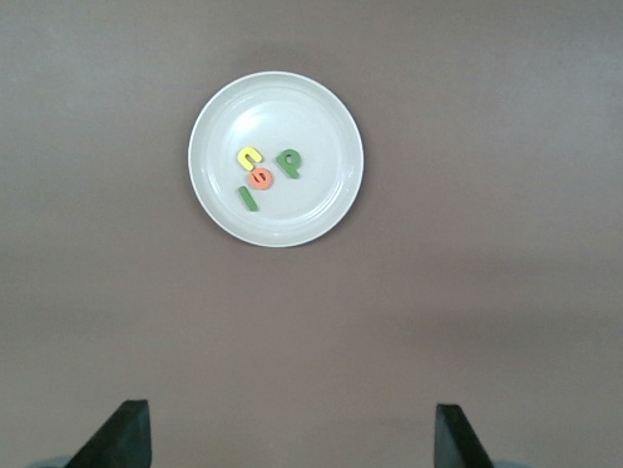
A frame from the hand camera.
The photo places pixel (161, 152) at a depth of 0.58 m.
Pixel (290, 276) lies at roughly 0.60 m from the camera.
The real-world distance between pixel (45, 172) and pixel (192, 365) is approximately 0.29 m.
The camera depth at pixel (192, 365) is 0.63 m.
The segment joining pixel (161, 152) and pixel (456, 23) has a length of 0.37 m.
